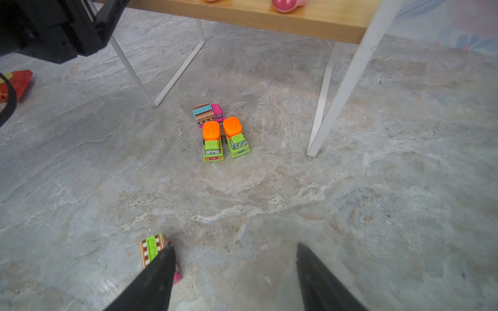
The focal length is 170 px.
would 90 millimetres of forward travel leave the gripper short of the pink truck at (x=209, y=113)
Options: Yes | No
Yes
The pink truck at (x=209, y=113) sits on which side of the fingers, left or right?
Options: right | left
left
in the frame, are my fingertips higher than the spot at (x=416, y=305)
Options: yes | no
yes
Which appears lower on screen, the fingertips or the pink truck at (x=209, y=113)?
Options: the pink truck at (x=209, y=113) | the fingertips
the fingertips
